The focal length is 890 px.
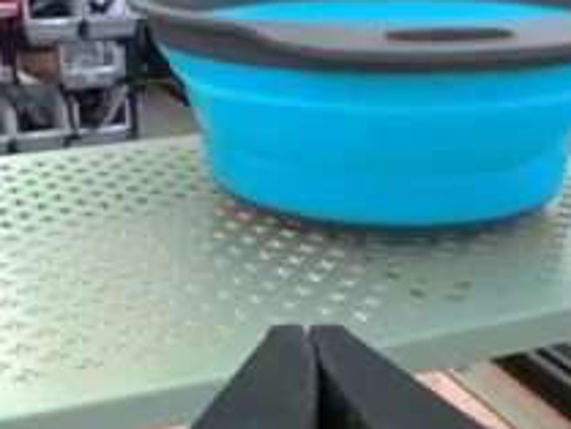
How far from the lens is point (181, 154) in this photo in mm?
428

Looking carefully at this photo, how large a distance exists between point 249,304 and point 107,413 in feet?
0.213

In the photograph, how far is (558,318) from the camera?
0.899 ft

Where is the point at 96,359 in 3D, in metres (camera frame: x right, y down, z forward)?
(-0.052, 0.040, 0.239)

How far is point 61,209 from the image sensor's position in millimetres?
358

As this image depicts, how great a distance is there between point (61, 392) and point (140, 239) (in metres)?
0.111

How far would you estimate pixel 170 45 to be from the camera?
0.308 m

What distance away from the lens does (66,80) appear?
2336 mm

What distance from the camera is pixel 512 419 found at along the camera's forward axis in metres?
0.494

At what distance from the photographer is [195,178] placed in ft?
1.292

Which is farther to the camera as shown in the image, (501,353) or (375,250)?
(375,250)

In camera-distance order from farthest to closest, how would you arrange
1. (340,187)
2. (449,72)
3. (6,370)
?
(340,187), (449,72), (6,370)

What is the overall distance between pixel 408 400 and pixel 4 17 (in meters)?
2.352

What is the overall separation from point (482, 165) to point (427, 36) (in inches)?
2.30

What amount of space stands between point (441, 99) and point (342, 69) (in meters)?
0.031

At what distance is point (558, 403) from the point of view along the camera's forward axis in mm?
500

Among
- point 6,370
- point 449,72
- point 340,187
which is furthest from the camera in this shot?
point 340,187

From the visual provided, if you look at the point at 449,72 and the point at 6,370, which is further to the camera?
the point at 449,72

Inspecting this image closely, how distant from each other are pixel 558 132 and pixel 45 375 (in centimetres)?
18.8

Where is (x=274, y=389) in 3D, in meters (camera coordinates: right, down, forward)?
(-0.001, 0.017, 0.085)

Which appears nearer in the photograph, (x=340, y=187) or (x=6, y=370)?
(x=6, y=370)

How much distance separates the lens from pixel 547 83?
10.92 inches

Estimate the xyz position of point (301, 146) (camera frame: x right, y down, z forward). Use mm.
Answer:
(5, -23, 296)
